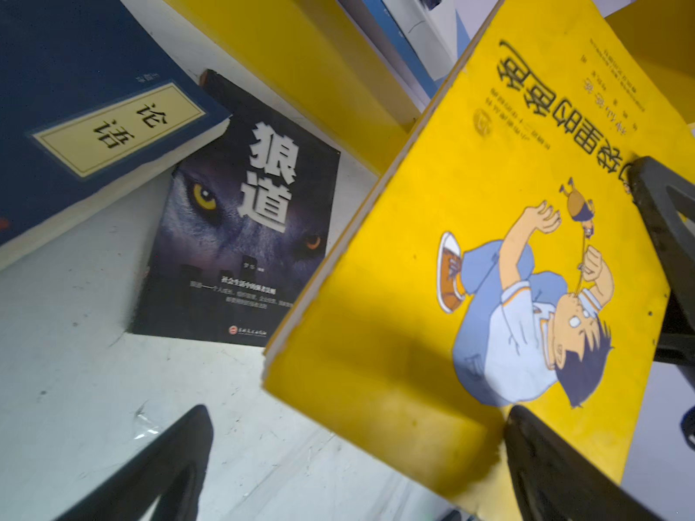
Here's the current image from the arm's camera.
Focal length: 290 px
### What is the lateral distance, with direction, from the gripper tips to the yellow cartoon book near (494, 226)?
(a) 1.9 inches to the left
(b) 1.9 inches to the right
b

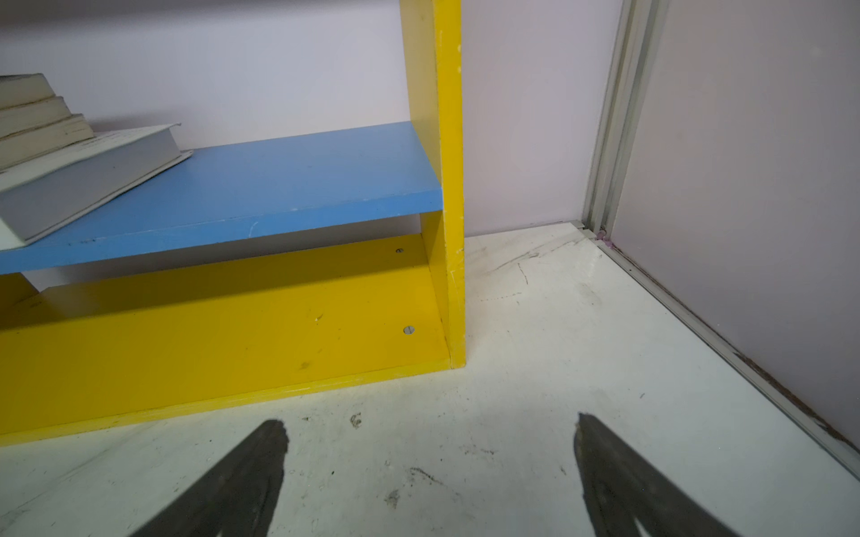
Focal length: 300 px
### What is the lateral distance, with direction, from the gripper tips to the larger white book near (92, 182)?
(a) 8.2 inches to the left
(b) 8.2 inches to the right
a

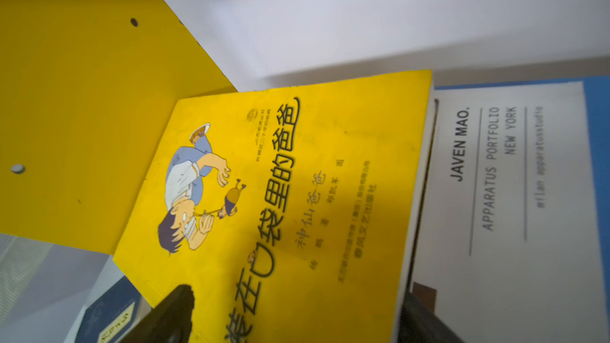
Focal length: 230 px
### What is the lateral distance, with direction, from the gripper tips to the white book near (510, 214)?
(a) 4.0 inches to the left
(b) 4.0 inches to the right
b

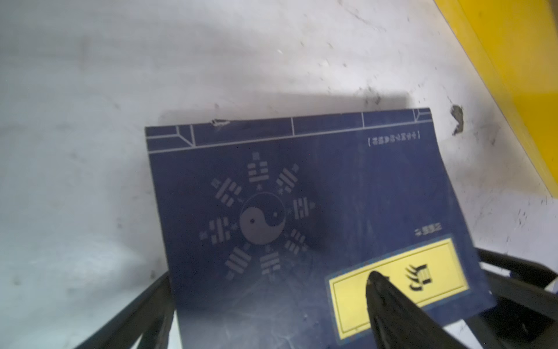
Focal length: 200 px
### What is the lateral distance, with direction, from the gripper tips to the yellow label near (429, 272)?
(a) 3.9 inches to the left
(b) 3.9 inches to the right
b

